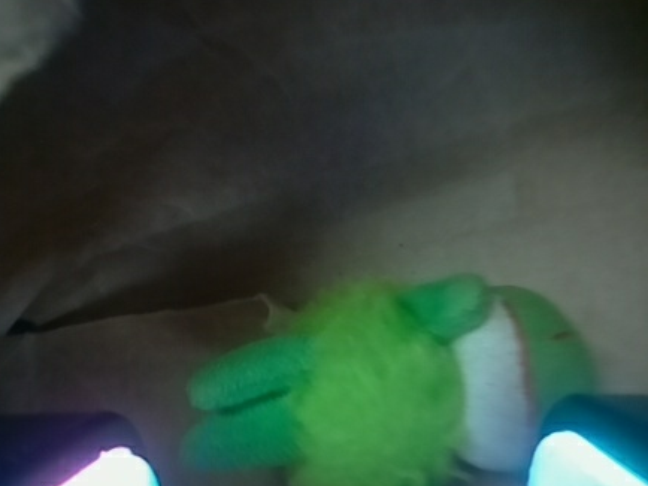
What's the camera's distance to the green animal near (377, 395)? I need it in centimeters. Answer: 8.7cm
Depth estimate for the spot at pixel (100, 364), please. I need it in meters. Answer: 0.131m
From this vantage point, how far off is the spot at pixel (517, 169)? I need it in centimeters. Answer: 11.5cm
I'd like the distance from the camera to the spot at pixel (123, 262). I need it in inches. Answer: 5.0in
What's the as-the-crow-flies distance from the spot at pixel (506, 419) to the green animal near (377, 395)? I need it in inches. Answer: 1.0in
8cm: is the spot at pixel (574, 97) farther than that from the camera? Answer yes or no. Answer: yes
